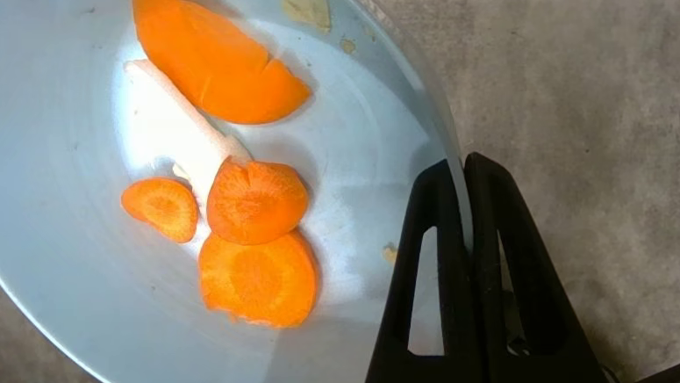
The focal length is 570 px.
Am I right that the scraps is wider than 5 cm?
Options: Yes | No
No

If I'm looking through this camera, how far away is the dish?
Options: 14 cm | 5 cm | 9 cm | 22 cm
14 cm

